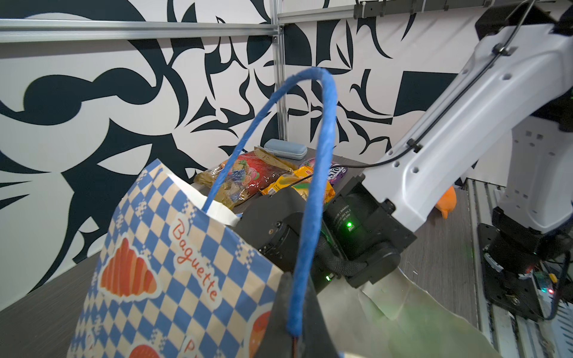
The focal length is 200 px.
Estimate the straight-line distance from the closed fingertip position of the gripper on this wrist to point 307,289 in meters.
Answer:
0.019

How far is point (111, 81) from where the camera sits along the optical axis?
1.436 feet

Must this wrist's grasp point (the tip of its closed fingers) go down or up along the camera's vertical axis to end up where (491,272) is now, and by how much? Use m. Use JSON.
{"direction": "down", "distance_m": 0.130}

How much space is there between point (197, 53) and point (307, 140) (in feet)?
1.745

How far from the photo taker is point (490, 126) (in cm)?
16.6

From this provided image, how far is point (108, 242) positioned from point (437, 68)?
76.6cm

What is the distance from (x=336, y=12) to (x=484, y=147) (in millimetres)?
645

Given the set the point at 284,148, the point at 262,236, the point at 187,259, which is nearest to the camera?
the point at 187,259

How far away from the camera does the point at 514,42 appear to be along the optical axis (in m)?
0.149

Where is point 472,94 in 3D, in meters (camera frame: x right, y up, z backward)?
(0.143, 0.057, -0.160)

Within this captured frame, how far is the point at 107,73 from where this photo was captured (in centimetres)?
42.9

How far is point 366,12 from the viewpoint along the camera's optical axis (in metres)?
0.583

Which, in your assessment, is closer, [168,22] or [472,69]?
[472,69]

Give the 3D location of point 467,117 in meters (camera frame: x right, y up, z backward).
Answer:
(0.139, 0.040, -0.161)

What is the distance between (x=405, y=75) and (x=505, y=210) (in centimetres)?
43.5

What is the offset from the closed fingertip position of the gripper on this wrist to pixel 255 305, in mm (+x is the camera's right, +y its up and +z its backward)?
(-18, -12, -7)

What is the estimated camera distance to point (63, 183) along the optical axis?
413 millimetres

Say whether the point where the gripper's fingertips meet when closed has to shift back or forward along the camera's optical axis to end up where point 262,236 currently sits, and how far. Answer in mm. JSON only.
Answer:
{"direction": "forward", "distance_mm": 64}

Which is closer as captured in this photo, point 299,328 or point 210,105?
point 299,328

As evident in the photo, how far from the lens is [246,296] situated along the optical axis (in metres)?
0.104

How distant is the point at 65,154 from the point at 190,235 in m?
0.485

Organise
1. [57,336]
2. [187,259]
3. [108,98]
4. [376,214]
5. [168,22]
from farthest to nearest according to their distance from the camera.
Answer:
[168,22], [108,98], [57,336], [376,214], [187,259]

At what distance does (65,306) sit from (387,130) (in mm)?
905

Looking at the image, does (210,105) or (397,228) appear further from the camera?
(210,105)

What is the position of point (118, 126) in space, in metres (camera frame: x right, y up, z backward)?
(-0.410, 0.098, -0.466)

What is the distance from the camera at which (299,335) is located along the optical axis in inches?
2.52

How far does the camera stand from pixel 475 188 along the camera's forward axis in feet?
1.994
